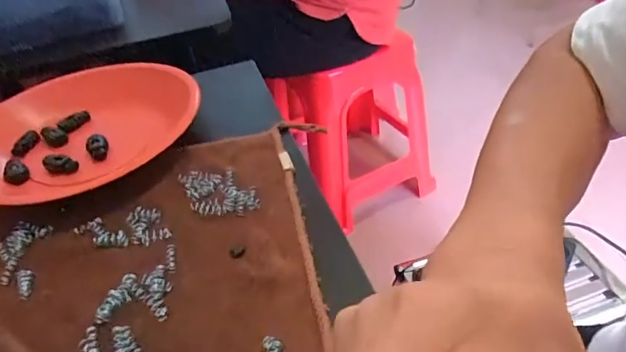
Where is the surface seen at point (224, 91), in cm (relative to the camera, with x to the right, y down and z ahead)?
(-9.1, -8.7, 47.0)

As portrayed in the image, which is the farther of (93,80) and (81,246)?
(93,80)

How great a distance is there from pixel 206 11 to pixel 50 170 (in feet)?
2.030

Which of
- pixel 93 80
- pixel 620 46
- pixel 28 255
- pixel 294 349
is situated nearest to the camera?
pixel 294 349

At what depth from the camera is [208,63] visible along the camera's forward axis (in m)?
0.616

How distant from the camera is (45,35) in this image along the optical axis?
0.563 metres

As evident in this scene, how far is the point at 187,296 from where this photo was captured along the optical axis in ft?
0.861

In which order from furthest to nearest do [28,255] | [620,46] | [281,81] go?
[281,81] → [28,255] → [620,46]

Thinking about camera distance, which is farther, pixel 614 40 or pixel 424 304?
pixel 614 40

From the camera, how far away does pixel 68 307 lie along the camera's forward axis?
0.263 metres

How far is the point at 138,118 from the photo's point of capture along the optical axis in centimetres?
40.3

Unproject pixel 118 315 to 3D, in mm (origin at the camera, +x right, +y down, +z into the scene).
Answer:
(-108, 78, 255)

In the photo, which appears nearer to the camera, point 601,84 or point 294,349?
point 294,349

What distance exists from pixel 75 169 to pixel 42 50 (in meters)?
0.293

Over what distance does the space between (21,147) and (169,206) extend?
0.567 ft

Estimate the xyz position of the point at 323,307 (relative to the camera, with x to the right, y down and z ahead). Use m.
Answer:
(0.006, 0.072, 0.250)

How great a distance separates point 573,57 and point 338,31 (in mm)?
707

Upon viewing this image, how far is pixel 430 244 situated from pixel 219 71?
110.4cm

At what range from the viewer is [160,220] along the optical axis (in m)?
0.308

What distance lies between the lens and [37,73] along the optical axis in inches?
22.54

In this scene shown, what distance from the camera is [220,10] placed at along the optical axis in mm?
877

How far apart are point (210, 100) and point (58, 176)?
165mm

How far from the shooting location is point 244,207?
31.0 centimetres
